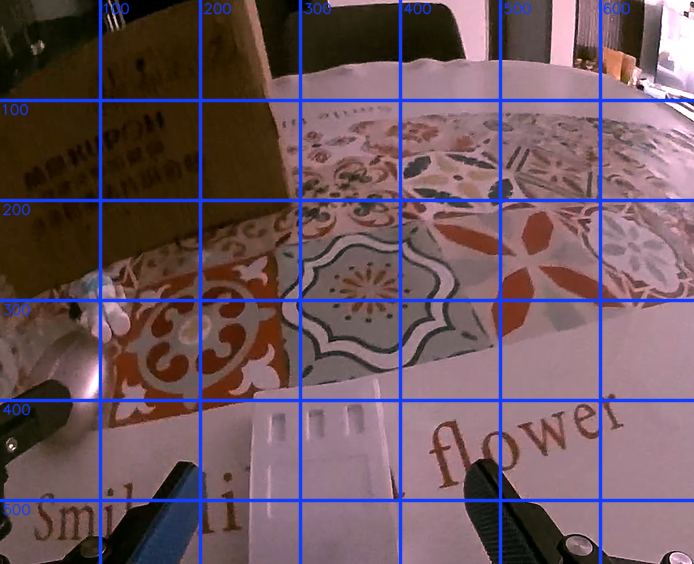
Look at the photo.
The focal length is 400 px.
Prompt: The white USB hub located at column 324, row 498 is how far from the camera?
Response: 11.0 cm

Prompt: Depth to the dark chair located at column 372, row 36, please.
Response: 71.3 cm

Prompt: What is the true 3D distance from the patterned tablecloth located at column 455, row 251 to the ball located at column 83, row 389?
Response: 20.3 cm

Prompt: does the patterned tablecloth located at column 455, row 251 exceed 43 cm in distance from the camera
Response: no

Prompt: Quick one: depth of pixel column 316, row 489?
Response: 11.3 cm

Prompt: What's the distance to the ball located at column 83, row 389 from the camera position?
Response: 14.6 cm

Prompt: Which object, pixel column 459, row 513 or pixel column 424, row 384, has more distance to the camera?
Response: pixel column 424, row 384

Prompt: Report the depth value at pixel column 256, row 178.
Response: 24.0 cm

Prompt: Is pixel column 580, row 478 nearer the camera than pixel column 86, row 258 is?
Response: yes

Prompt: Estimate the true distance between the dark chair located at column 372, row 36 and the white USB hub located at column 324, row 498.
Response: 84.3 cm

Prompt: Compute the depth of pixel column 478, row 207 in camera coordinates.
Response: 24.8 cm

